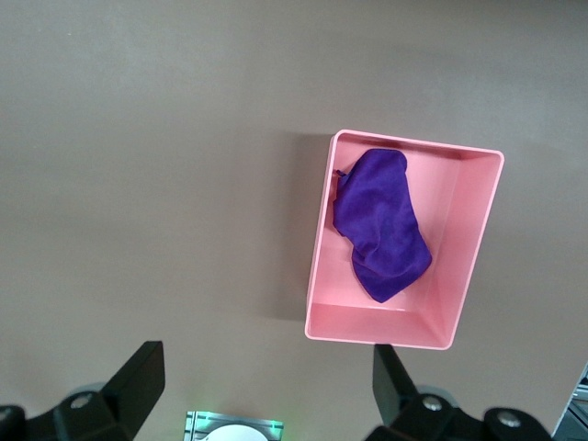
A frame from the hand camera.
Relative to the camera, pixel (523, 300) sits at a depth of 67 cm.
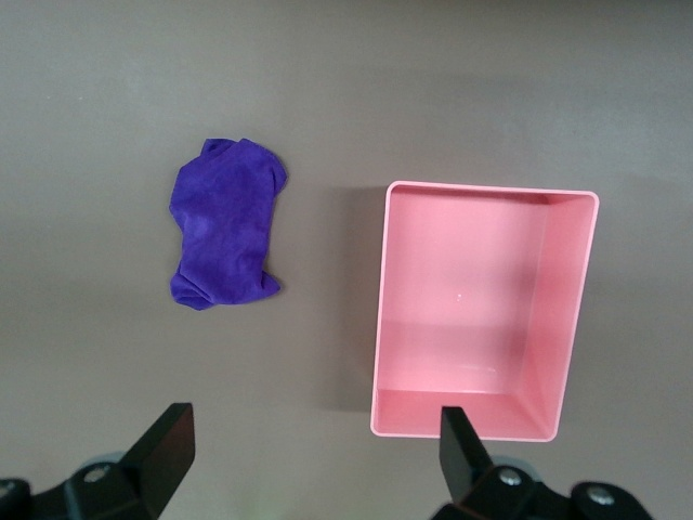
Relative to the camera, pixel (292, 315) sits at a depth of 60 cm.
